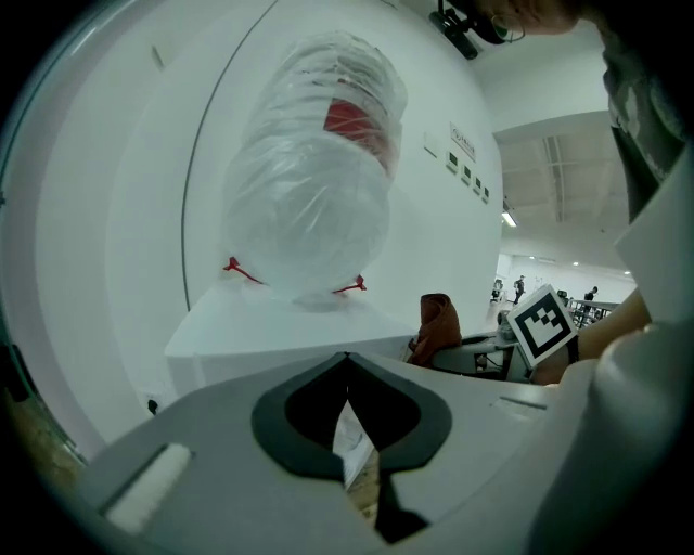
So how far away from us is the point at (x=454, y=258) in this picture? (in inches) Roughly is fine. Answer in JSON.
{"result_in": 26}
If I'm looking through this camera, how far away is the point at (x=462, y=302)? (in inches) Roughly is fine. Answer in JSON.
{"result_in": 30}
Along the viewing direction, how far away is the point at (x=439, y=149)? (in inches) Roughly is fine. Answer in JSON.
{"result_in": 21}
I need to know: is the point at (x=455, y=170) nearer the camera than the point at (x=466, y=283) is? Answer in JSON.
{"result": true}
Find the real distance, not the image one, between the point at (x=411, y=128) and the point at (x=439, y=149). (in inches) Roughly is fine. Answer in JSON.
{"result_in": 6}
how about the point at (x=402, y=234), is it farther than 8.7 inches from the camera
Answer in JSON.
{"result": true}
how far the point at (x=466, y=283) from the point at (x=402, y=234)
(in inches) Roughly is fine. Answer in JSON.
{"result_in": 21}
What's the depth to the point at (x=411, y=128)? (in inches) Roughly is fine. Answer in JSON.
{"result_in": 18}
